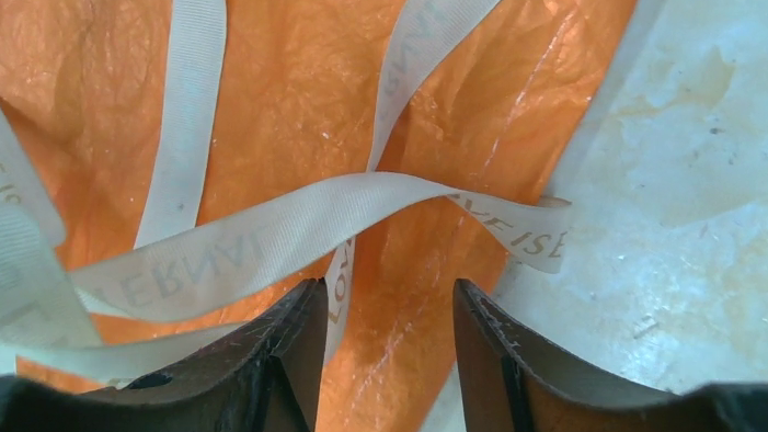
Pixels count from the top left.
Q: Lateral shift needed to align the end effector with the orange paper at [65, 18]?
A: Around 13 centimetres left.
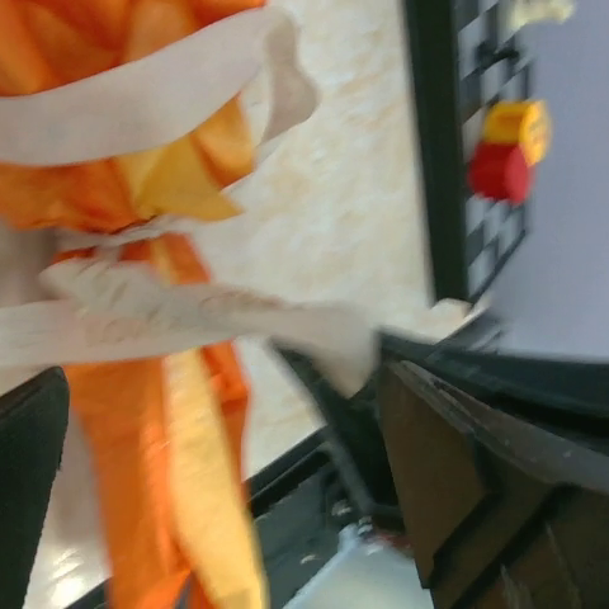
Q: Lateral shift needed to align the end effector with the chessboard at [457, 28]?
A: Around 16 centimetres right.
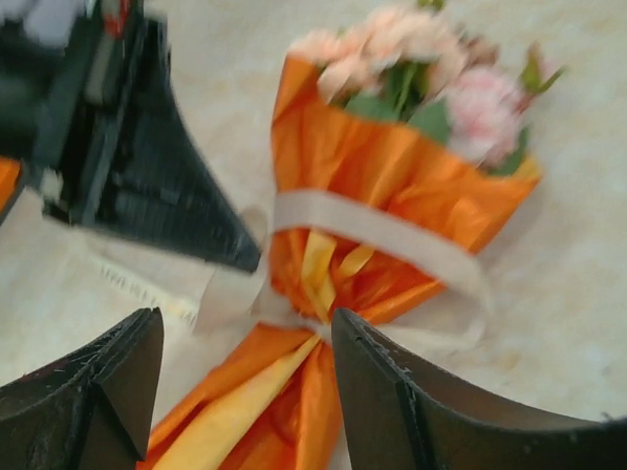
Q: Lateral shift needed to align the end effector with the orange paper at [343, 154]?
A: Around 7 centimetres right.
